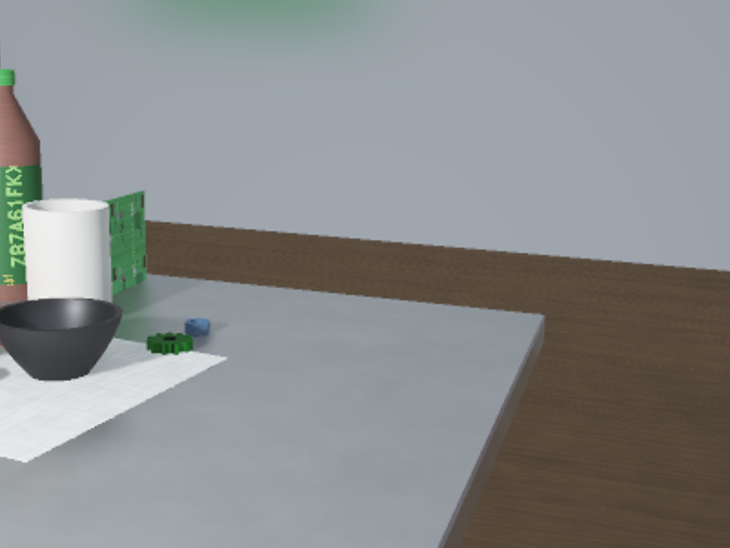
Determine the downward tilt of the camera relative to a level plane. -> ~13°
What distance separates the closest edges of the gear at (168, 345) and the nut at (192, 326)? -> ~0.8in
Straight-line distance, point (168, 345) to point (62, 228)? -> ~5.3in
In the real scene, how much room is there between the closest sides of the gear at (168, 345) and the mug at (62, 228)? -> ~2.8in
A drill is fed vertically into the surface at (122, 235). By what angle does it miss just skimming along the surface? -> ~0°
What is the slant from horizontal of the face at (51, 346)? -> ~65°
